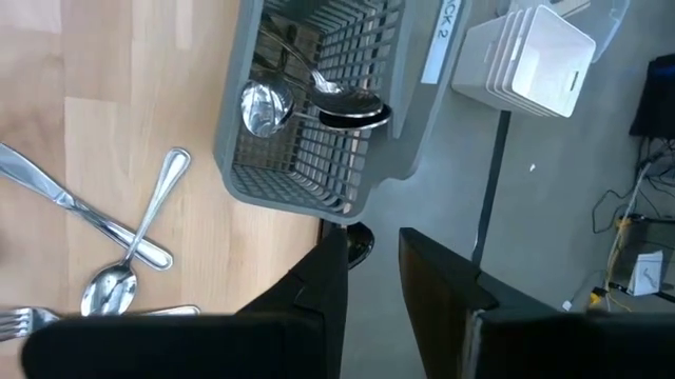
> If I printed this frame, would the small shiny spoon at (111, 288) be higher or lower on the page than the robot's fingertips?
Lower
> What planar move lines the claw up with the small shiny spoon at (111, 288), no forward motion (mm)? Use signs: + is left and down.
219, 140
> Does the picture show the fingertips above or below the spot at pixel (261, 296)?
Above
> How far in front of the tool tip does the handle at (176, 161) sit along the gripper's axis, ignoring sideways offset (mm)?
218
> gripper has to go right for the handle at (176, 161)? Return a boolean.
False
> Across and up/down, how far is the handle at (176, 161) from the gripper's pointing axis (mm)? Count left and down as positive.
164, 34
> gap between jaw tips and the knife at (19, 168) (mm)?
319
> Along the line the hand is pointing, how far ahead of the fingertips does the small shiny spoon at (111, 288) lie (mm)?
164
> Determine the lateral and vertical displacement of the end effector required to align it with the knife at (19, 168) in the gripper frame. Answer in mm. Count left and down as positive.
269, 26
